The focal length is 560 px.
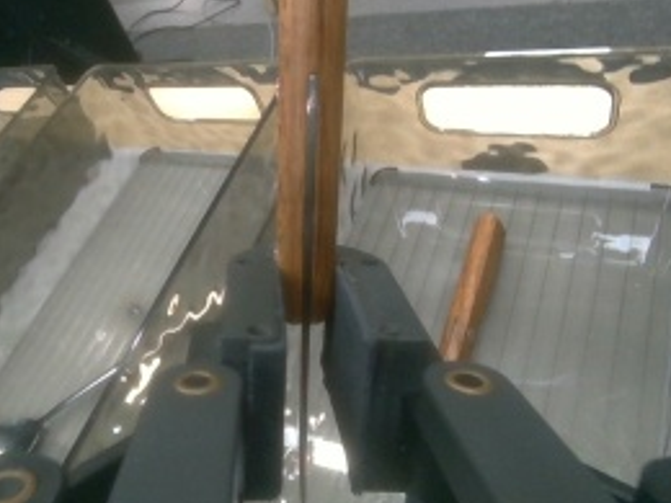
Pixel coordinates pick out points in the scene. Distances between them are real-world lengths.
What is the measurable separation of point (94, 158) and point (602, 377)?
318 millimetres

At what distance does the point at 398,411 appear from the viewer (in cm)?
7.7

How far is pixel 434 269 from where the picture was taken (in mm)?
287

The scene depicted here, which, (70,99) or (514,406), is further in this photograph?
(70,99)

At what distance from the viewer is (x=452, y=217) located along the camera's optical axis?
303 millimetres

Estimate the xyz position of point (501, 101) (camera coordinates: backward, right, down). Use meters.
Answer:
(-0.273, 0.075, -0.069)

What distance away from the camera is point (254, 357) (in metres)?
0.07

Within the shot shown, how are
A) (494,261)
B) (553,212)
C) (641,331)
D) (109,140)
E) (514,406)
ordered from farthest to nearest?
(109,140)
(553,212)
(494,261)
(641,331)
(514,406)

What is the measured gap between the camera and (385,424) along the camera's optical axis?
0.08 m

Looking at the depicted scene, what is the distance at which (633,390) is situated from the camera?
0.23 meters

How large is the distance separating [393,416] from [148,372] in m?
0.17

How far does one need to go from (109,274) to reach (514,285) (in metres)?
0.23

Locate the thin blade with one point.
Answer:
[305,460]

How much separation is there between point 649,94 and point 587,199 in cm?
5.9

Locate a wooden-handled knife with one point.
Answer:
[313,125]

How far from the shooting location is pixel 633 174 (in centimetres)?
28.4

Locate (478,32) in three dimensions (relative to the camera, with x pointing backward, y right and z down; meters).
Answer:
(-1.368, 0.327, -0.512)

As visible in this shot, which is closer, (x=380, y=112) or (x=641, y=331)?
(x=641, y=331)

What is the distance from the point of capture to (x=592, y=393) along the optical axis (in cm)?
23.6
